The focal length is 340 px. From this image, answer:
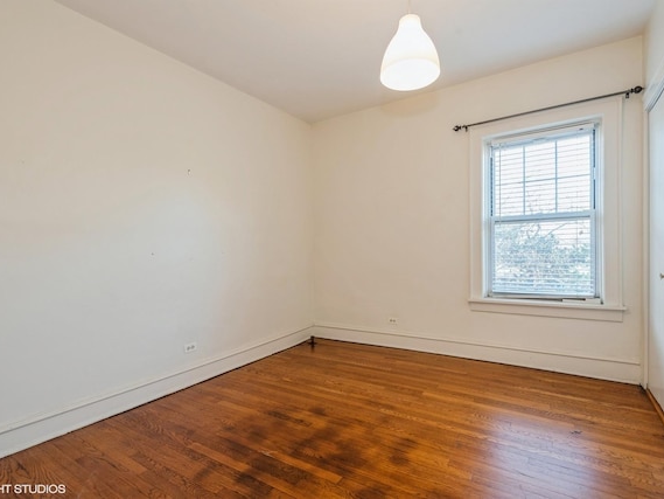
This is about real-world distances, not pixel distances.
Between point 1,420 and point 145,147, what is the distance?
6.59 feet

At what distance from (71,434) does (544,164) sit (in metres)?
4.34

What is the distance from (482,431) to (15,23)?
3.84 meters

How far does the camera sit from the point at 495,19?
2475 millimetres

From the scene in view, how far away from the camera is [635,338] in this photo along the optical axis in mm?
2699

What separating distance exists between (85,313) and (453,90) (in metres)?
3.84

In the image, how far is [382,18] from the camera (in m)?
2.44

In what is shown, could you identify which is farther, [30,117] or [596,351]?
[596,351]

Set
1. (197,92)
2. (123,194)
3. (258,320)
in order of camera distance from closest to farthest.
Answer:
(123,194)
(197,92)
(258,320)

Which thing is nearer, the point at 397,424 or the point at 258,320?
the point at 397,424

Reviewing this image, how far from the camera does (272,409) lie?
2505mm

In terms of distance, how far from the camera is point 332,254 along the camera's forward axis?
4428 millimetres

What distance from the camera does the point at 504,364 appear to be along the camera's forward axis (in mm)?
3248

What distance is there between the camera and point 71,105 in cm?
237

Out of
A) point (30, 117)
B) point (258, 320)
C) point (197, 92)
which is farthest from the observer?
point (258, 320)

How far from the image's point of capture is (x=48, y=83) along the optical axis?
2.26m

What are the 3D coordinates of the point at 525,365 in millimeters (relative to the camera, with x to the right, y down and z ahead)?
(1856, 1105, 3147)

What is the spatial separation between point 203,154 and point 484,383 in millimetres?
3261

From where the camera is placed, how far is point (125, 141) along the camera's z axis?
8.68 ft

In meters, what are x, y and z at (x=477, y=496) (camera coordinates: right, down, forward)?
(0.68, 1.15, 1.55)

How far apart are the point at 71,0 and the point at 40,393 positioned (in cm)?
256

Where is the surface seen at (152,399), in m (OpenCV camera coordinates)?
(-1.44, 1.20, 2.74)
